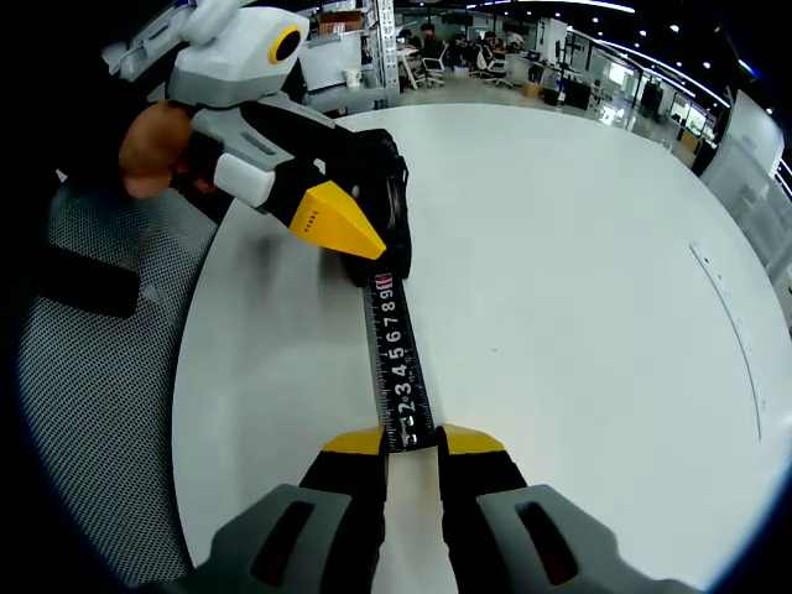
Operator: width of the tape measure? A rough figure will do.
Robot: Somewhere near 1 inch.
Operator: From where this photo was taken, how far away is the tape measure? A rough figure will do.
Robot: Close to 5 inches.
